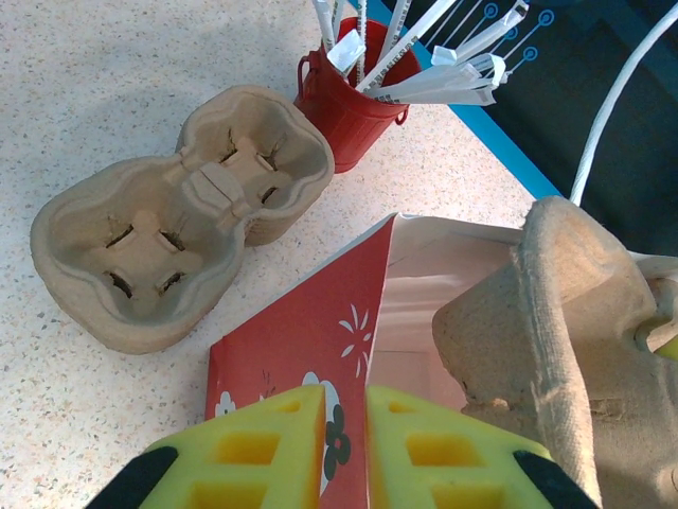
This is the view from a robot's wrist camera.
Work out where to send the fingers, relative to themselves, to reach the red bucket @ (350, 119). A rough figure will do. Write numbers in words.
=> Zero centimetres to the right, one centimetre up and thirty centimetres forward.
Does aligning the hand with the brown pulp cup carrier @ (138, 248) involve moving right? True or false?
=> False.
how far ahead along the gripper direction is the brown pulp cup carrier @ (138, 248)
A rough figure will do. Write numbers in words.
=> Eighteen centimetres.
